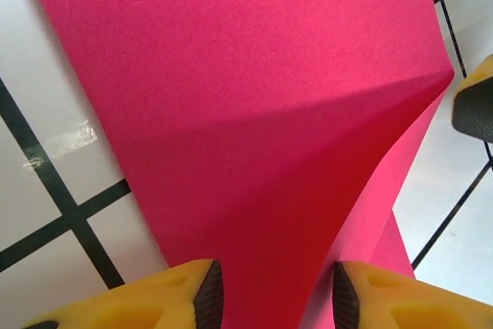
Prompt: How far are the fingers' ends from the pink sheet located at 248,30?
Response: about 0.075m

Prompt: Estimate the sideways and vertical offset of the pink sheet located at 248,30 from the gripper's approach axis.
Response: left: 0.009m; up: 0.044m

